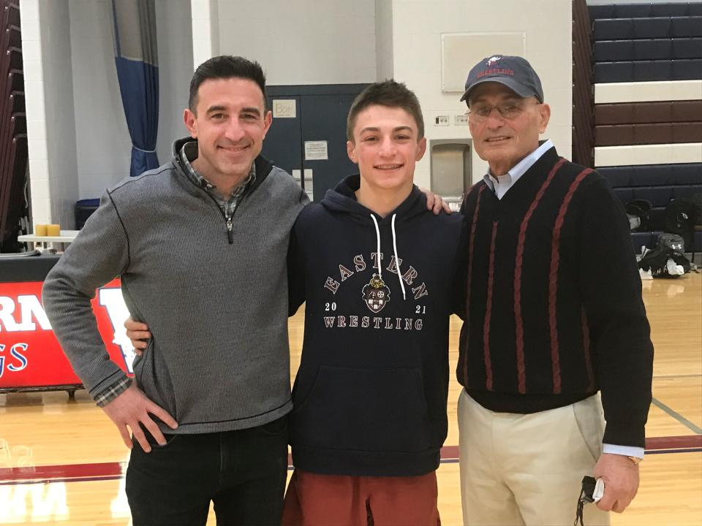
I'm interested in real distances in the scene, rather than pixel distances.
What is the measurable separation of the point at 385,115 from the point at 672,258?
8460mm

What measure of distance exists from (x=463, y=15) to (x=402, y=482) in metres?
7.38

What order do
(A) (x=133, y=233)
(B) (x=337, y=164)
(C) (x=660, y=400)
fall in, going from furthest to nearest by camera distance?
1. (B) (x=337, y=164)
2. (C) (x=660, y=400)
3. (A) (x=133, y=233)

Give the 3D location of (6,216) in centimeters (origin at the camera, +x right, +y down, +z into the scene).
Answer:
(-381, -51, 813)

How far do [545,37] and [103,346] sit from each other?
767 cm

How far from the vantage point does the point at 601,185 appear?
1.76 meters

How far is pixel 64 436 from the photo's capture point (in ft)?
14.2

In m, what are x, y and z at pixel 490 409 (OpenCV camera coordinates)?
(0.36, 0.37, 1.88)

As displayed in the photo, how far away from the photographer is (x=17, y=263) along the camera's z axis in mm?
4883

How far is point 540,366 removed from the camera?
1.79 meters

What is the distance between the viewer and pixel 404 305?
6.05 feet

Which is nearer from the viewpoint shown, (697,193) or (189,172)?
(189,172)

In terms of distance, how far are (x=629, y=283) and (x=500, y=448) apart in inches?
20.4

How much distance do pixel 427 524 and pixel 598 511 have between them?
0.43 metres

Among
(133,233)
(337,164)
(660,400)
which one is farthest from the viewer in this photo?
(337,164)

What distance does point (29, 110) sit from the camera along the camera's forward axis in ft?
25.8

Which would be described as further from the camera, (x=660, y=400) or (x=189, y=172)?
(x=660, y=400)

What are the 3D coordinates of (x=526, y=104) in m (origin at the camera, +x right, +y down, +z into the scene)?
(0.44, -0.40, 1.87)

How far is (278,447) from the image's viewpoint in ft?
6.08

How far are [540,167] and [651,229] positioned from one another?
9115 millimetres

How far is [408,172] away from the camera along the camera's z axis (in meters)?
1.86

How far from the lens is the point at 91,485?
3.58m

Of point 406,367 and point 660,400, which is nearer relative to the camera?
point 406,367
